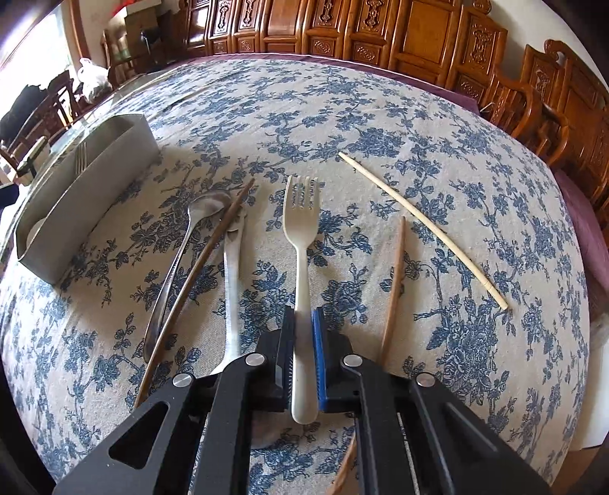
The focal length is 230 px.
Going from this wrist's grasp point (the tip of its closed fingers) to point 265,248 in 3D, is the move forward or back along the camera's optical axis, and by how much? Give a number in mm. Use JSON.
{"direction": "forward", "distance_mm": 23}

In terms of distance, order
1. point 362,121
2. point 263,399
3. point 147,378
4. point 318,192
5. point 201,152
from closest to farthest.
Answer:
point 263,399 → point 147,378 → point 318,192 → point 201,152 → point 362,121

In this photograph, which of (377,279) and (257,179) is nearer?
(377,279)

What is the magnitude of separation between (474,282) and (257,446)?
6.93 inches

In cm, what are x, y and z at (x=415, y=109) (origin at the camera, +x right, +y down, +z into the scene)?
(16.9, -22.3, 27.2)

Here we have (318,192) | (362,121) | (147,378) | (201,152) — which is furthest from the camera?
(362,121)

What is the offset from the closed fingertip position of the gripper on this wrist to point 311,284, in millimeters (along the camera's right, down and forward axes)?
(4, -20, 10)

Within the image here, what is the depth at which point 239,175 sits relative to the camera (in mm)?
187

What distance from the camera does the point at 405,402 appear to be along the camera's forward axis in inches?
2.51

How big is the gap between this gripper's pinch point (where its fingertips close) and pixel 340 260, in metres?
0.045

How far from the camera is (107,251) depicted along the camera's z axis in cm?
15.2

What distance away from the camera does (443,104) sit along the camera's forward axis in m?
0.301

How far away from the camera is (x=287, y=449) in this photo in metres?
0.092

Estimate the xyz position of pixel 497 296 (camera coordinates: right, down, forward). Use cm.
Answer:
(14.3, 2.9, 12.7)

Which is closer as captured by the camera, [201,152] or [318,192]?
[318,192]

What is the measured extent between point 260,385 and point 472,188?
25.0 cm

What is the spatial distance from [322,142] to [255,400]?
21.9cm

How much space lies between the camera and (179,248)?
15.1 centimetres

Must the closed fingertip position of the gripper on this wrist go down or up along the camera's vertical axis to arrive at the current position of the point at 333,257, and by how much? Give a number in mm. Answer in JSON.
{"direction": "up", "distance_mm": 36}

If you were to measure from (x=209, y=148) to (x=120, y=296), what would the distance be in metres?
0.168

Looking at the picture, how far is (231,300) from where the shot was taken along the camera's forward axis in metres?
0.134

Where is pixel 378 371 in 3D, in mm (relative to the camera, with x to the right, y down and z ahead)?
(26, 40, 72)

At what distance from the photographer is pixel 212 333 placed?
12.4 centimetres

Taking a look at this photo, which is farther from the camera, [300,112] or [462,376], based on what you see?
[300,112]

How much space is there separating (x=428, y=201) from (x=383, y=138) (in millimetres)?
95

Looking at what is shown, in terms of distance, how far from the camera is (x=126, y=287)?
13.6cm

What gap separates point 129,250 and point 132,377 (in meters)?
0.100
